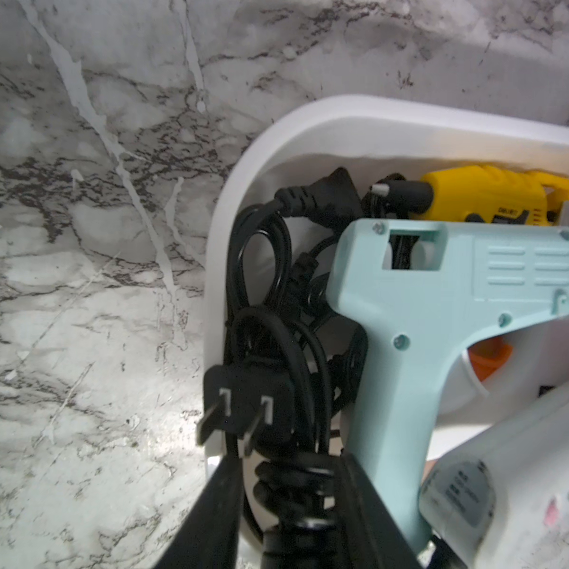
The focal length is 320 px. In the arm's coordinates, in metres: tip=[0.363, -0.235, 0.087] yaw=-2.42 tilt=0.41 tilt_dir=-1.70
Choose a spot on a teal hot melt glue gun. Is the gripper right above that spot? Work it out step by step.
Teal hot melt glue gun: pixel (490, 279)
Going straight down, the gripper lands at: (237, 363)
Error right in the image ≈ 0.076 m
Error up in the image ≈ 0.049 m
Image right, in the arm's axes = (cos(yaw), sin(yaw)) = (cos(-2.42), sin(-2.42)) = (-0.751, -0.661)
Image up, in the arm's axes = (-sin(yaw), cos(yaw)) = (0.661, -0.751)
Move = error right * image right + error up * image up = 0.076 * (-0.751, -0.661) + 0.049 * (0.661, -0.751) = (-0.025, -0.087) m
New position = tip + move = (0.363, -0.235) + (-0.025, -0.087) = (0.338, -0.322) m
Distance to move = sqrt((-0.025)^2 + (-0.087)^2) = 0.091 m
Lined up (within 0.02 m)? 0.091 >= 0.02, so no
